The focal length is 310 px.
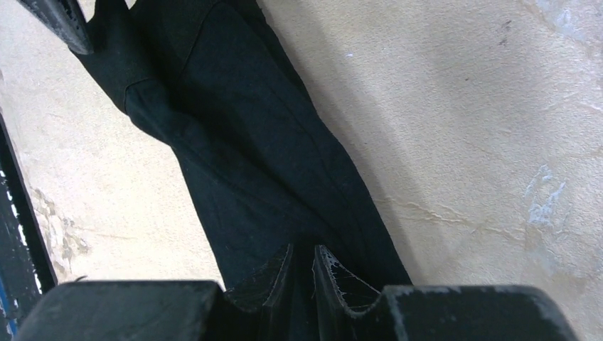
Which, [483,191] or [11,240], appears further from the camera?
[11,240]

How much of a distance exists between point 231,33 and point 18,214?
27.9 cm

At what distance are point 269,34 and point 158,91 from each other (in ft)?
0.188

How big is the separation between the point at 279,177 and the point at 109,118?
14.6 cm

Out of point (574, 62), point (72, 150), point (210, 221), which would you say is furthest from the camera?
point (72, 150)

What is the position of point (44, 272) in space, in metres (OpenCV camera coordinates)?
(-0.235, 0.088, 0.273)

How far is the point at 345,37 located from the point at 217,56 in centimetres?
6.0

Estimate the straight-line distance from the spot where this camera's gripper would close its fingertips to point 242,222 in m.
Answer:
0.037

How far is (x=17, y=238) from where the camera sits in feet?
0.901

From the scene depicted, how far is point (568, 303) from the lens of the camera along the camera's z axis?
126 mm

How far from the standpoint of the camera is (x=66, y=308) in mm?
32

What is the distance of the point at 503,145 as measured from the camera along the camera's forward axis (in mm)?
126

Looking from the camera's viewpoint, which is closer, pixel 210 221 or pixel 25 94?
pixel 210 221

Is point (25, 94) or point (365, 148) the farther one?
point (25, 94)

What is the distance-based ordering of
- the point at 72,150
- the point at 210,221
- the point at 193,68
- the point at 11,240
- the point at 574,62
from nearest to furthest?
the point at 574,62, the point at 193,68, the point at 210,221, the point at 72,150, the point at 11,240

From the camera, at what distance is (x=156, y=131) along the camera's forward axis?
0.132 m

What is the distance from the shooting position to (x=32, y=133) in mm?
249

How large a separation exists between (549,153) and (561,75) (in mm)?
30

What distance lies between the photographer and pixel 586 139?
116 millimetres

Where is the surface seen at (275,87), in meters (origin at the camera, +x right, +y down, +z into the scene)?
(-0.014, -0.039, 0.140)

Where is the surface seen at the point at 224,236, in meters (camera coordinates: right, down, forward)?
(-0.046, 0.034, 0.170)

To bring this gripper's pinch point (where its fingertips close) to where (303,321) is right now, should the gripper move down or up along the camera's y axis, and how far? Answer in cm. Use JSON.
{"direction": "down", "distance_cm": 4.0}

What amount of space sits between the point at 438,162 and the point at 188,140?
0.110m

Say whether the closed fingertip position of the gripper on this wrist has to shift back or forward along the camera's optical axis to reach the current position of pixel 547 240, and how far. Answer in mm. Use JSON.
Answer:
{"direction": "back", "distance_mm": 21}

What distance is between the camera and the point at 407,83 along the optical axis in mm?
137

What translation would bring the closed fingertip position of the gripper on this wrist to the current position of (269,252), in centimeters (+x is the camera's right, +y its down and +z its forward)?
(-1.7, 0.4, 1.3)

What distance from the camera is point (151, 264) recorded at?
8.61 inches
